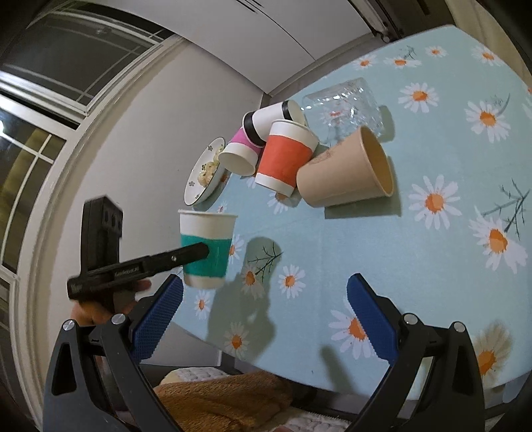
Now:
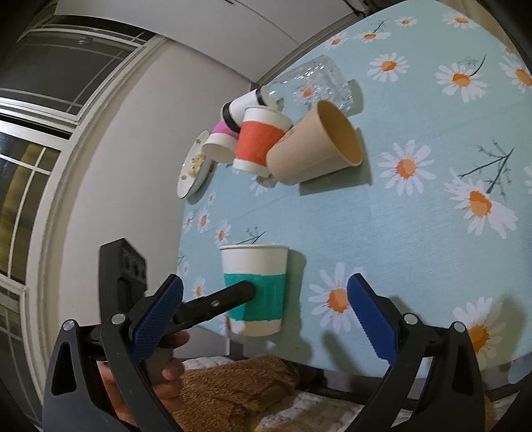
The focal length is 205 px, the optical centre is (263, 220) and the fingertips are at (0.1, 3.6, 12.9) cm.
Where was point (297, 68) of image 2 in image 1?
[333, 87]
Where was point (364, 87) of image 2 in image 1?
[395, 115]
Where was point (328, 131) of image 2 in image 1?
[370, 160]
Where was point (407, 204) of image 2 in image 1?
[433, 237]
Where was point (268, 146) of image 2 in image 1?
[295, 164]
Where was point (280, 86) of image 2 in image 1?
[314, 103]
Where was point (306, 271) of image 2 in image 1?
[326, 296]
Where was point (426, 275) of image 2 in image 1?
[446, 306]
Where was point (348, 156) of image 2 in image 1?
[384, 186]
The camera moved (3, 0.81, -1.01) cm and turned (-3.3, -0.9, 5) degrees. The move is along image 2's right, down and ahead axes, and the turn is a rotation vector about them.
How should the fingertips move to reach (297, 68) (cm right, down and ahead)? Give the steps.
Match in image 1: (333, 87)
Lens distortion: too large to triangulate
Estimated depth ≈ 19.1 cm
Right of the camera ≈ 4.1 cm
Down from the camera ≈ -18.1 cm
Offset = (right, down, depth) - fingertips = (4.1, -18.1, 19.1) - (0.1, 3.6, 12.9) = (4.0, -21.7, 6.2) cm
Between the fingers? no
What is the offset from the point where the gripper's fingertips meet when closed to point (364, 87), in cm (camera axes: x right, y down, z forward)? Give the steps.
Match in image 1: (395, 115)
Lens distortion: too large to triangulate
Estimated depth ≈ 19.0 cm
Right of the camera ≈ 12.5 cm
Down from the camera ≈ -16.5 cm
Offset = (right, down, depth) - fingertips = (12.5, -16.5, 19.0) - (0.1, 3.6, 12.9) = (12.4, -20.1, 6.1) cm
Between the fingers? no
